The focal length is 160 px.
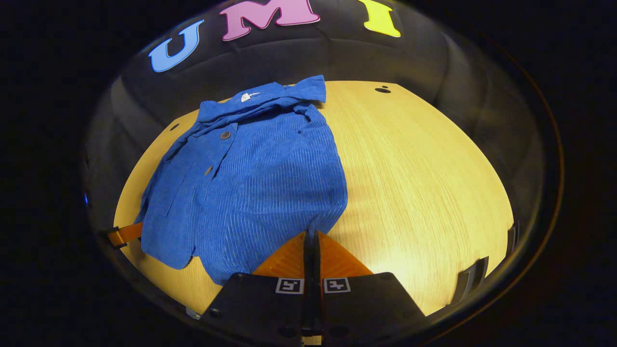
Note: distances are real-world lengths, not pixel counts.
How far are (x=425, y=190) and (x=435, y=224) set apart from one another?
5.6 centimetres

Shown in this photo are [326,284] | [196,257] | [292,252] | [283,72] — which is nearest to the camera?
[326,284]

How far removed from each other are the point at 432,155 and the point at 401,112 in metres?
0.167

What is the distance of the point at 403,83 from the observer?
472 mm

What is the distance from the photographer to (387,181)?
0.595 feet

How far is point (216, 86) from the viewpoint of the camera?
1.485ft

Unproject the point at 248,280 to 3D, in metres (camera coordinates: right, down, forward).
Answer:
(-0.034, 0.065, 0.062)

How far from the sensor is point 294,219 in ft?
0.523

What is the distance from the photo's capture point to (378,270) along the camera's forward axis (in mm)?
116

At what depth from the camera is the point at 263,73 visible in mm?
451

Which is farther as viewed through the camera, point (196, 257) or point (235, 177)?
point (235, 177)

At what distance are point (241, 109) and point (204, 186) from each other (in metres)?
0.219

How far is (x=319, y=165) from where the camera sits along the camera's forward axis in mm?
204

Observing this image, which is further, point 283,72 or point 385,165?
point 283,72

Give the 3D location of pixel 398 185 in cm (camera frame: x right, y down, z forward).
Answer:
(11.4, 1.2, 17.6)

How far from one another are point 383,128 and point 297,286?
298 millimetres

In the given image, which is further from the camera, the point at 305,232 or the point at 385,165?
the point at 385,165

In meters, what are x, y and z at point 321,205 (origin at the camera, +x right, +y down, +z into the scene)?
(0.013, 0.035, 0.168)

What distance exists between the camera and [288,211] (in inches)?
6.53

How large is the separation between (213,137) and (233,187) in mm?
201

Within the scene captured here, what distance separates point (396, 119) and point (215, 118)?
0.433m

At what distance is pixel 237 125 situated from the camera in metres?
0.310

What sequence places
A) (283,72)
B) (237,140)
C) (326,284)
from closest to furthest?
(326,284), (237,140), (283,72)
